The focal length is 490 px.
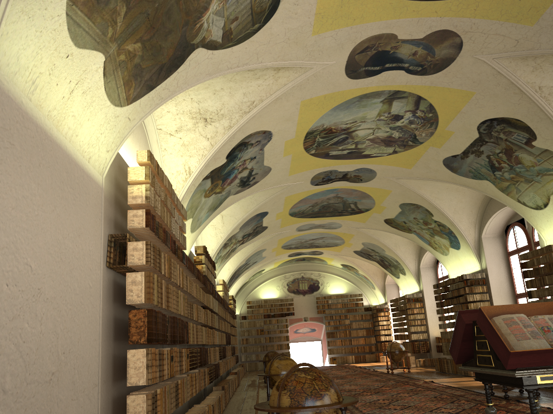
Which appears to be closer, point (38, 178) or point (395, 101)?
point (38, 178)

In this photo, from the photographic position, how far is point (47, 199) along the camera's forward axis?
512 centimetres

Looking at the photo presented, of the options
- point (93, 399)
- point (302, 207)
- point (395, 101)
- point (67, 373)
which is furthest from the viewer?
point (302, 207)

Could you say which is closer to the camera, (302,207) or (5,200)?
(5,200)

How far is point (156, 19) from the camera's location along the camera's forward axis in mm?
6431

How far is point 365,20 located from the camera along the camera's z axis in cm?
930

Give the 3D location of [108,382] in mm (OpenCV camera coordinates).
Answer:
(-2407, 2520, 7049)

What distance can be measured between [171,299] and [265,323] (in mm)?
27026

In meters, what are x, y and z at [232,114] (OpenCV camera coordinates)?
(-0.99, -2.05, 11.03)

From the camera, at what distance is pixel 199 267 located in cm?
1515

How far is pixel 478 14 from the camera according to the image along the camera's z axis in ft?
30.7

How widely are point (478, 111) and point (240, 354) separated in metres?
27.1

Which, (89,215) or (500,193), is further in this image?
(500,193)

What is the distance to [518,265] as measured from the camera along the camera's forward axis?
1869 cm

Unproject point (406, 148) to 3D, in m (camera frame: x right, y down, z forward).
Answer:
(4.08, -1.83, 15.56)

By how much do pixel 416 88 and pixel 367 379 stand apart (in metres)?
12.7

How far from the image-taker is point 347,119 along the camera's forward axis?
13509mm

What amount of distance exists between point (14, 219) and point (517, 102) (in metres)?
11.2

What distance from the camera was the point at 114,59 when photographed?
6.17 meters

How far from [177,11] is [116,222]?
11.2 ft

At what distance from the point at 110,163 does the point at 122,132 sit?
0.50m

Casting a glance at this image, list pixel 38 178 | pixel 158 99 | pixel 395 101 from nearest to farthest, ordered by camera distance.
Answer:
pixel 38 178 → pixel 158 99 → pixel 395 101

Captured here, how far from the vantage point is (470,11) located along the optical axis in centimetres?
930
